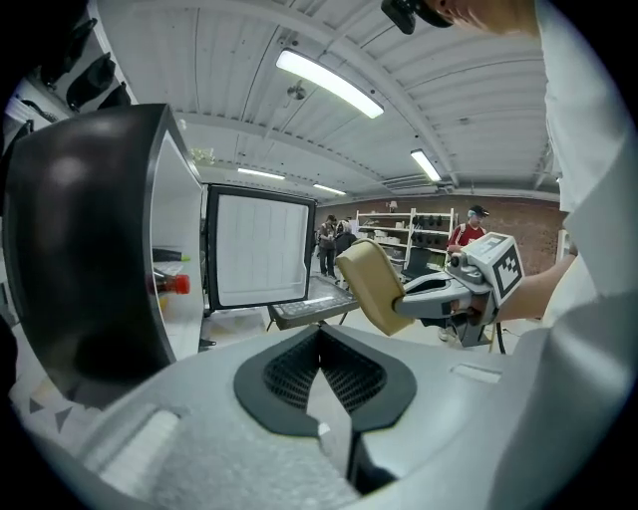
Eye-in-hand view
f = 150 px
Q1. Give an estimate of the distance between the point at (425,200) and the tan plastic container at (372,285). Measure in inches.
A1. 182.1

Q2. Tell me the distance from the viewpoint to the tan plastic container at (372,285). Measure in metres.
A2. 0.201

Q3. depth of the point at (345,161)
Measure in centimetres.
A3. 320.0

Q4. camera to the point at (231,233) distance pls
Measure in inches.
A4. 19.2

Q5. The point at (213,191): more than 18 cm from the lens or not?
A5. yes

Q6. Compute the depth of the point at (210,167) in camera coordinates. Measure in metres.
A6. 3.367

